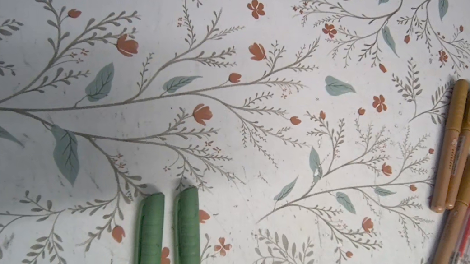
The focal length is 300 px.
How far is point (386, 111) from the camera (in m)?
0.290
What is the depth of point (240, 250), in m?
0.226
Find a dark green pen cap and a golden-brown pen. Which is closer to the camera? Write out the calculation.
Dark green pen cap: pixel (187, 219), depth ≈ 20.9 cm
Golden-brown pen: pixel (461, 88), depth ≈ 30.9 cm
Comparison: 20.9 < 30.9
Answer: dark green pen cap
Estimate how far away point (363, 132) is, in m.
0.277
